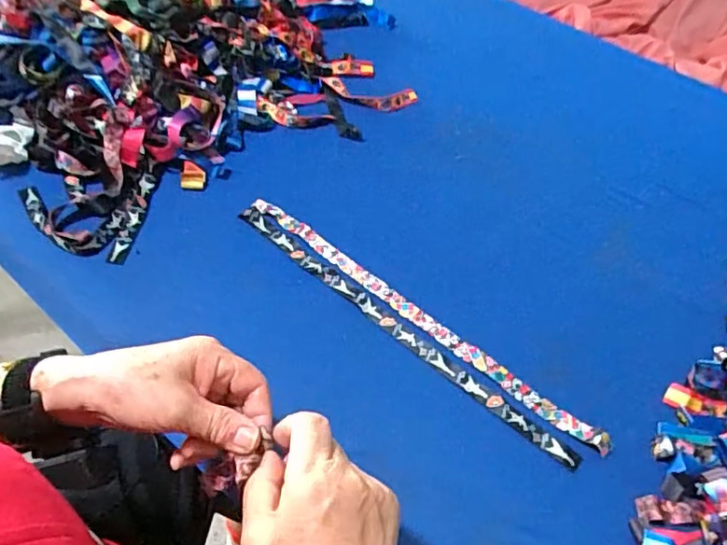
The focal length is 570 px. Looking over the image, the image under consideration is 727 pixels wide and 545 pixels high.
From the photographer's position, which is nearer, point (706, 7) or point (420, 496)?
point (420, 496)

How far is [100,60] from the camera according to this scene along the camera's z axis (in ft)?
2.332

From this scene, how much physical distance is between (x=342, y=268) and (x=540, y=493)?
0.295 meters

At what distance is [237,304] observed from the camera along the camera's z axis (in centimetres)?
59.4

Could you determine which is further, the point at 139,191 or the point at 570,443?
the point at 139,191

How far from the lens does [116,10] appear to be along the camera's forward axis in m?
0.734

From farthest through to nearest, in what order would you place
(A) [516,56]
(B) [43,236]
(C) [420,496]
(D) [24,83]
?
(A) [516,56] > (D) [24,83] > (B) [43,236] > (C) [420,496]

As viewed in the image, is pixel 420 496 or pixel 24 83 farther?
pixel 24 83

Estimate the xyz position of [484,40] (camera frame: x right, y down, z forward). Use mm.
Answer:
(224, -429, 1055)

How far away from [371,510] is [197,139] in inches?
20.69

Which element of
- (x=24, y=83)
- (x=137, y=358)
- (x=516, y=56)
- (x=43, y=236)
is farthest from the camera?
(x=516, y=56)

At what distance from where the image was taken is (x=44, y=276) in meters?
0.591

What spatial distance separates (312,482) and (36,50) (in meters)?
0.630

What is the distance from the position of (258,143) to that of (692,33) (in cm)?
166.0

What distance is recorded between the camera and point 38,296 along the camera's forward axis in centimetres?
62.5

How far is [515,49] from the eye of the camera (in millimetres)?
1033

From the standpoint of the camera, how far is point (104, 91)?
2.250 feet

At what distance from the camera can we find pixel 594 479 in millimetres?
502

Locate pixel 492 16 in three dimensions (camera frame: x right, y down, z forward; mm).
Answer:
(240, -478, 1064)

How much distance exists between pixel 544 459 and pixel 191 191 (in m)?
0.481

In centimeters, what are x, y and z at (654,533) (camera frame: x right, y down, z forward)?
(23.5, 21.1, 46.1)

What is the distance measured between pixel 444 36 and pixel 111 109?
24.18 inches

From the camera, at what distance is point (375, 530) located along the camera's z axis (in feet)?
1.121
